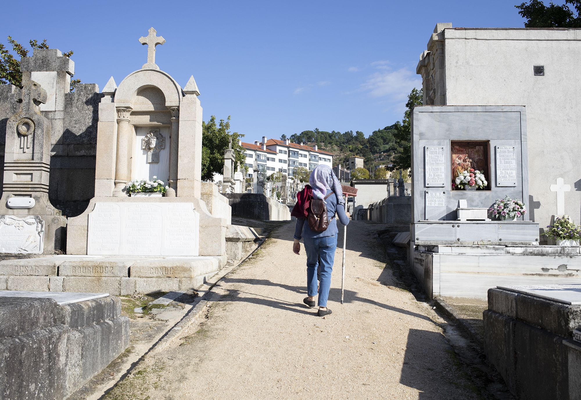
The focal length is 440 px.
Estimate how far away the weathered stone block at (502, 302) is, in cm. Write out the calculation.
Opposite edges: (488, 302), (516, 302)
Physical size: about 24.6 cm
Size in pixels = 516 - 488 = 28 px
Distance from the camera = focal length * physical size / size in pixels = 440 * 24.6 / 28 = 386.6 cm
